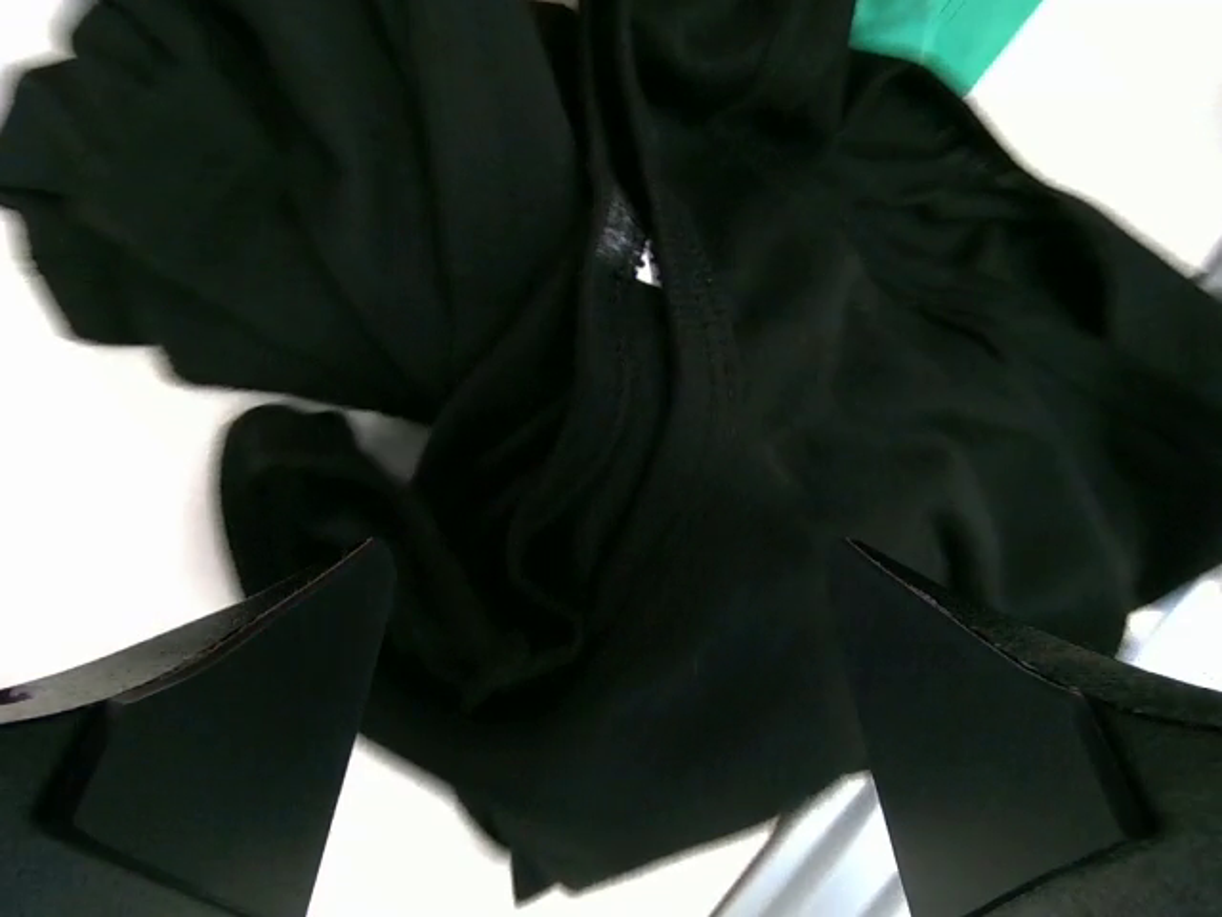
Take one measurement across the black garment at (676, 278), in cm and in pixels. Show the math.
Actual size: about 21.5 cm
Endpoints: (239, 570), (951, 96)
Apparent size = sqrt((951 - 239)^2 + (570 - 96)^2) = 855 px
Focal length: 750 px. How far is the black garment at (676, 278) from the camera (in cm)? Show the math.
Depth = focal length * actual size / apparent size = 750 * 21.5 / 855 = 18.9 cm
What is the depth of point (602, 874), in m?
0.18
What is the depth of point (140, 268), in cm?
16.3
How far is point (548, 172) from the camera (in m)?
0.15
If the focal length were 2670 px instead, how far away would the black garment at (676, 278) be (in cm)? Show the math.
Depth = focal length * actual size / apparent size = 2670 * 21.5 / 855 = 67.1 cm
